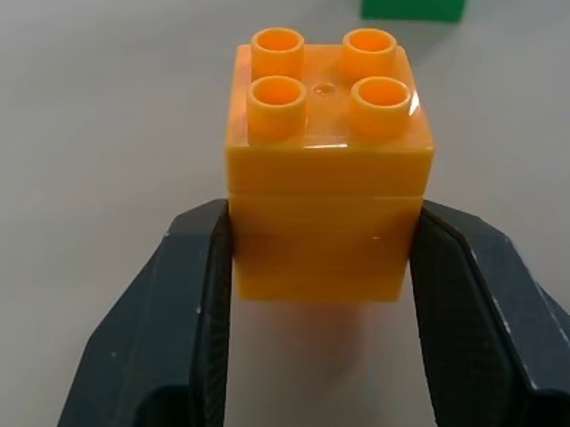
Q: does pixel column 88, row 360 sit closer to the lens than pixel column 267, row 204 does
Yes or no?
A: yes
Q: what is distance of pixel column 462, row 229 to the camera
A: 3.3 in
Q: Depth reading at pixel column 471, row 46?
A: 6.5 in
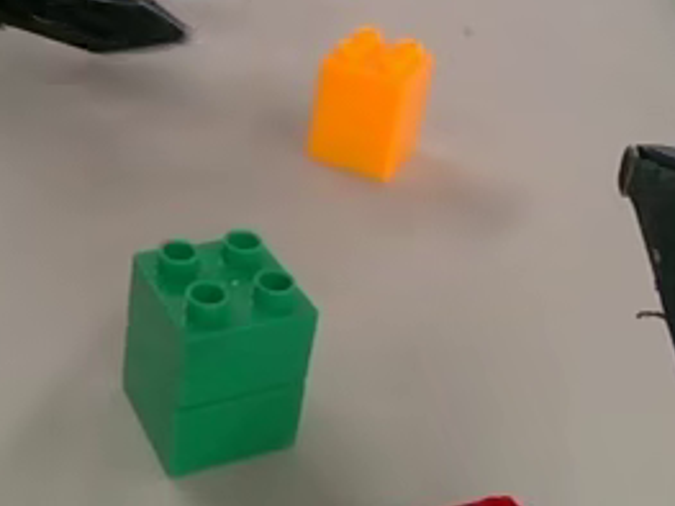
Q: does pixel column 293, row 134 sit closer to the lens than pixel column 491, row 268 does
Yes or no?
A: no
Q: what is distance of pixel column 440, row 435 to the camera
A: 9.8 in
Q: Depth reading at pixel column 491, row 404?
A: 10.2 in
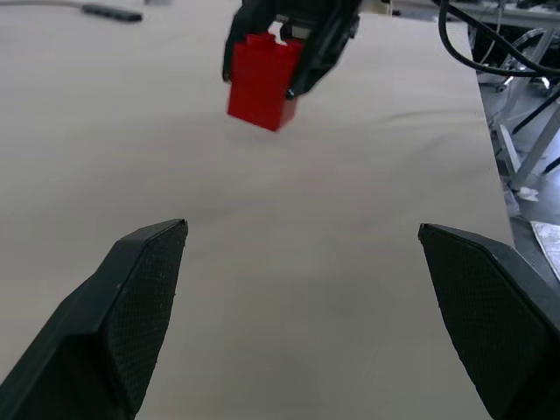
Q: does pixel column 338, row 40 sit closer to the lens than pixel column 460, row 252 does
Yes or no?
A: no
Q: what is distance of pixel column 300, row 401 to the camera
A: 4.2 in
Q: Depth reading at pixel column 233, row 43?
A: 7.8 in
